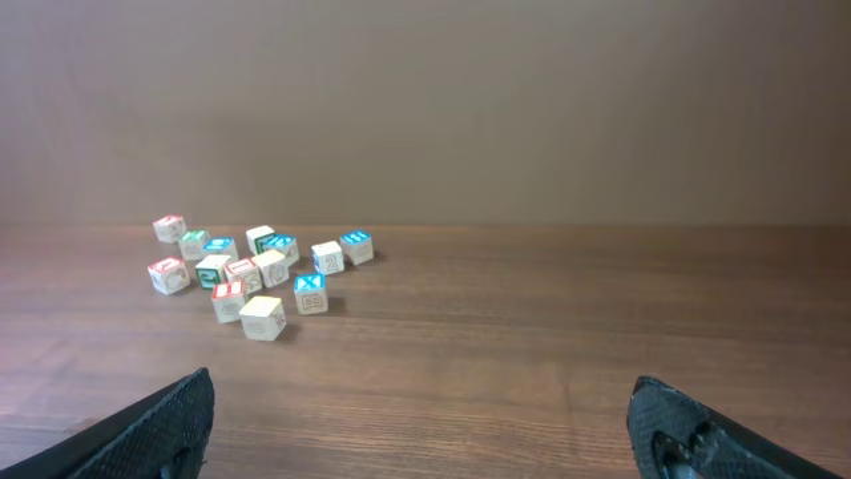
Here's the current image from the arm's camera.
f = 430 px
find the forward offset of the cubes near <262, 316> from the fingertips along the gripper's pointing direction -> approximately 0.259 m
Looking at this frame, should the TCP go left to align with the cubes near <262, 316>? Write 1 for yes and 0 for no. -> 1
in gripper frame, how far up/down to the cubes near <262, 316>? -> 0.159 m down
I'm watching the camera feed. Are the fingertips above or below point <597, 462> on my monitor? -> above
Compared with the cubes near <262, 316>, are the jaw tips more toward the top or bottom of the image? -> bottom
